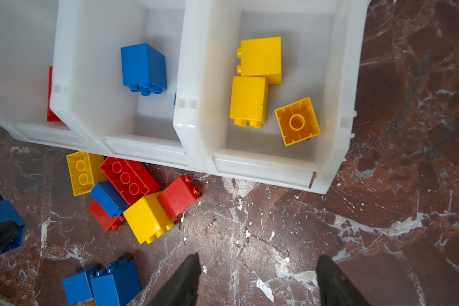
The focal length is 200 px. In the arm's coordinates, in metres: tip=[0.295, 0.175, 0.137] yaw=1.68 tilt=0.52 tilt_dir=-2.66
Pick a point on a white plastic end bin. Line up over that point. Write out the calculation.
White plastic end bin: at (306, 8)
Going straight down, the gripper lands at: (277, 200)
Error right in the picture ≈ 0.033 m
Error up in the picture ≈ 0.188 m
Picture right, in the arm's axes = (cos(yaw), sin(yaw)) = (cos(1.68), sin(1.68)) = (-0.109, 0.994)
Picture up, in the arm's axes = (-sin(yaw), cos(yaw)) = (-0.994, -0.109)
Move = error right × picture right + error up × picture up = 0.033 × (-0.109, 0.994) + 0.188 × (-0.994, -0.109) = (-0.190, 0.012) m
Goal = tip + move = (0.295, 0.175) + (-0.190, 0.012) = (0.105, 0.187) m
Distance to move = √((-0.190)² + 0.012²) = 0.190 m
Lined up before the move (within 0.02 m)? 0.190 ≥ 0.02, so no
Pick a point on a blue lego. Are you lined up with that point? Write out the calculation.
Blue lego: at (144, 77)
Going straight down, the gripper lands at: (277, 200)
Error right in the picture ≈ -0.135 m
Error up in the picture ≈ 0.124 m
Picture right, in the arm's axes = (cos(yaw), sin(yaw)) = (cos(1.68), sin(1.68)) = (-0.109, 0.994)
Picture up, in the arm's axes = (-sin(yaw), cos(yaw)) = (-0.994, -0.109)
Move = error right × picture right + error up × picture up = -0.135 × (-0.109, 0.994) + 0.124 × (-0.994, -0.109) = (-0.109, -0.148) m
Goal = tip + move = (0.295, 0.175) + (-0.109, -0.148) = (0.186, 0.027) m
Distance to move = √((-0.109)² + (-0.148)²) = 0.184 m
Lined up (within 0.02 m)? 0.184 ≥ 0.02, so no
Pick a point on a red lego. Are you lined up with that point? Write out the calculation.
Red lego: at (181, 192)
Going straight down, the gripper lands at: (277, 200)
Error right in the picture ≈ -0.105 m
Error up in the picture ≈ 0.007 m
Picture right, in the arm's axes = (cos(yaw), sin(yaw)) = (cos(1.68), sin(1.68)) = (-0.109, 0.994)
Picture up, in the arm's axes = (-sin(yaw), cos(yaw)) = (-0.994, -0.109)
Move = error right × picture right + error up × picture up = -0.105 × (-0.109, 0.994) + 0.007 × (-0.994, -0.109) = (0.004, -0.105) m
Goal = tip + move = (0.295, 0.175) + (0.004, -0.105) = (0.299, 0.070) m
Distance to move = √(0.004² + (-0.105)²) = 0.105 m
Lined up (within 0.02 m)? 0.105 ≥ 0.02, so no
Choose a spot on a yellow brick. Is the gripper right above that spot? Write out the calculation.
Yellow brick: at (260, 52)
Going straight down, the gripper lands at: (277, 200)
Error right in the picture ≈ -0.012 m
Error up in the picture ≈ 0.138 m
Picture right, in the arm's axes = (cos(yaw), sin(yaw)) = (cos(1.68), sin(1.68)) = (-0.109, 0.994)
Picture up, in the arm's axes = (-sin(yaw), cos(yaw)) = (-0.994, -0.109)
Move = error right × picture right + error up × picture up = -0.012 × (-0.109, 0.994) + 0.138 × (-0.994, -0.109) = (-0.136, -0.027) m
Goal = tip + move = (0.295, 0.175) + (-0.136, -0.027) = (0.159, 0.148) m
Distance to move = √((-0.136)² + (-0.027)²) = 0.139 m
Lined up (within 0.02 m)? 0.139 ≥ 0.02, so no
